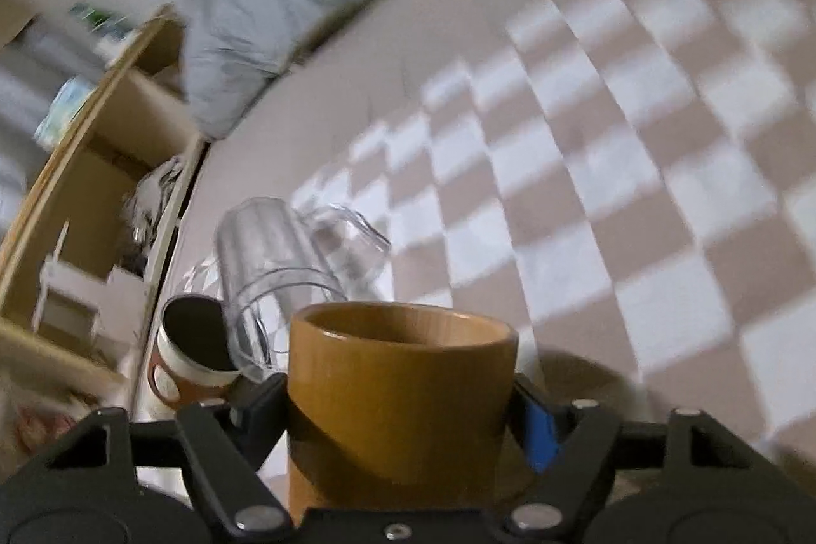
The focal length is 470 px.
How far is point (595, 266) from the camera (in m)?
0.19
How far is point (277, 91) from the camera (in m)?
0.89
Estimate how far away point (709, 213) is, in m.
0.16
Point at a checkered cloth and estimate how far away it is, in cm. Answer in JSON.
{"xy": [665, 183], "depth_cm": 18.0}
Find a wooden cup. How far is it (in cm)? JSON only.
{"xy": [400, 393], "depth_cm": 10.0}
